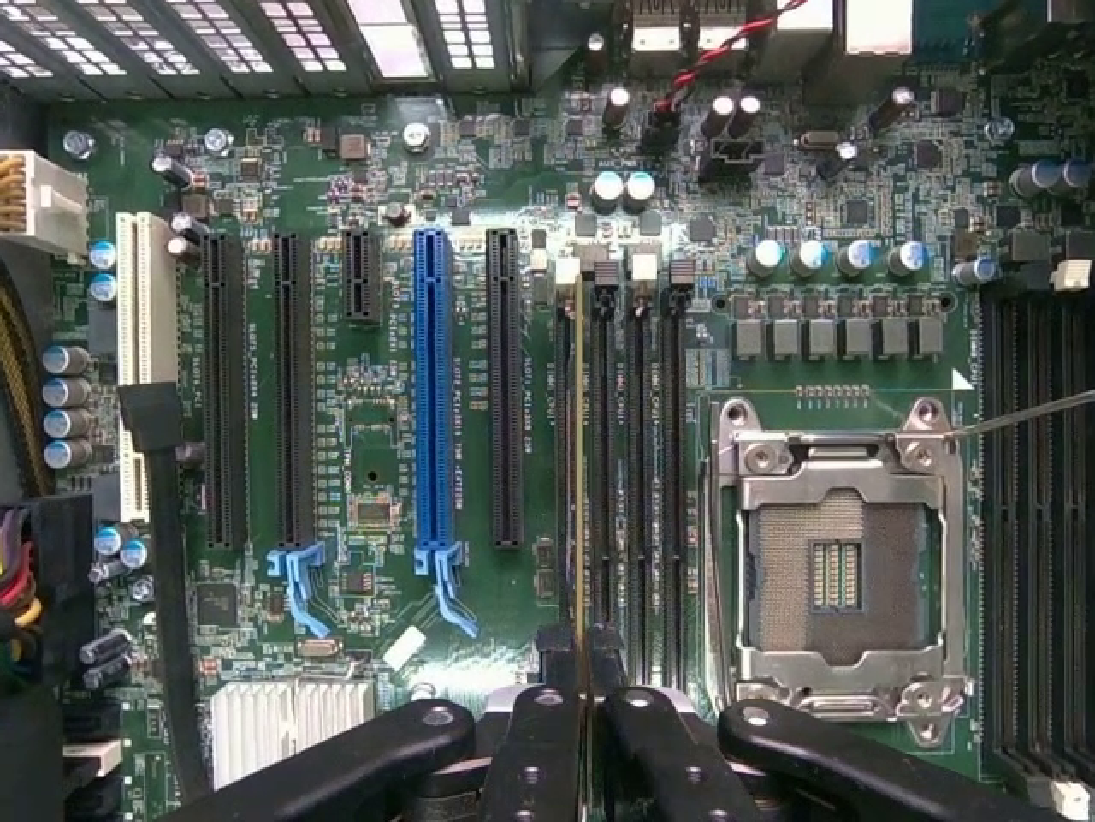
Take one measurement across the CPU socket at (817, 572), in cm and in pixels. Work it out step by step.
True size: about 6.9 cm
Edges: (731, 572), (965, 572)
Size in the image = 965 - 731 = 234 px
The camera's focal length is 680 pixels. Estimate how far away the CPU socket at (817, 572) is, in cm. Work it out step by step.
Distance = focal length * true size / size in the image = 680 * 6.9 / 234 = 20.1 cm
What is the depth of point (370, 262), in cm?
19.3
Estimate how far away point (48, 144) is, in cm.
19.9
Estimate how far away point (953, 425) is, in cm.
19.7
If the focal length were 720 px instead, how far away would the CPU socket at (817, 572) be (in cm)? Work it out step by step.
Distance = focal length * true size / size in the image = 720 * 6.9 / 234 = 21.2 cm
